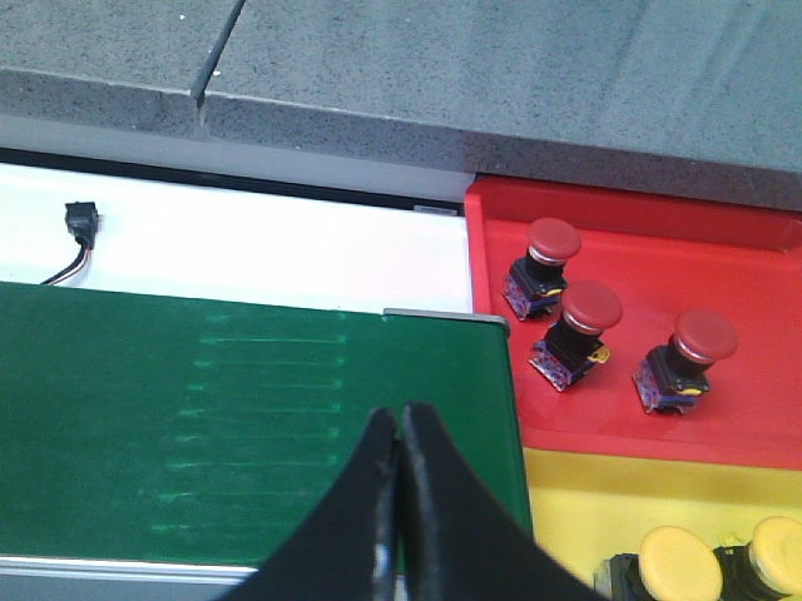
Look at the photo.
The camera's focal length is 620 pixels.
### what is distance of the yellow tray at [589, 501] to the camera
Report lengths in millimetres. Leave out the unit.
380

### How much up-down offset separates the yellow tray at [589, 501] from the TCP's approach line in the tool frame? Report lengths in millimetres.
186 down

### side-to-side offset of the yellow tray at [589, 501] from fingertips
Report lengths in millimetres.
113 to the right

